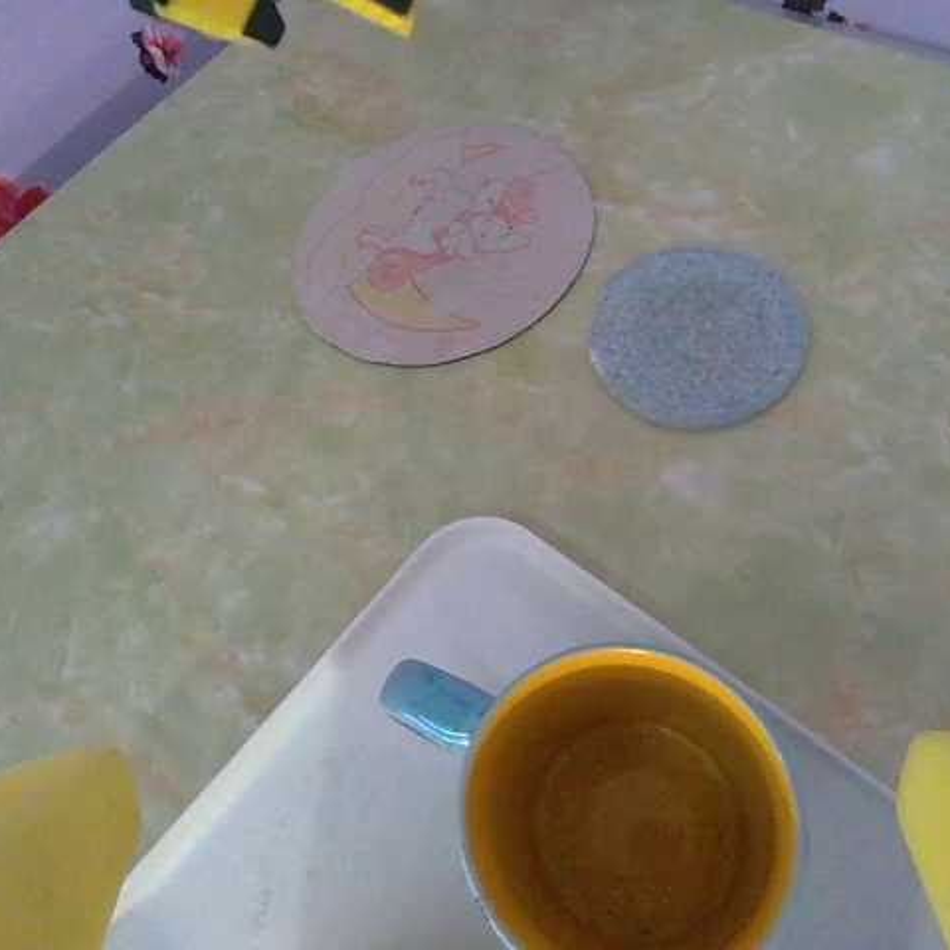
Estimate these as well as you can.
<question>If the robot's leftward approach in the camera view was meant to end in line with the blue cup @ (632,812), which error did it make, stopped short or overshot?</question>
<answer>overshot</answer>
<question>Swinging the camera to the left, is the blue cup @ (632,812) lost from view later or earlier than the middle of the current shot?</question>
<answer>earlier</answer>
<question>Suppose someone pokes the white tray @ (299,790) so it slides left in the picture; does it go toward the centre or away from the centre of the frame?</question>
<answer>away from the centre</answer>
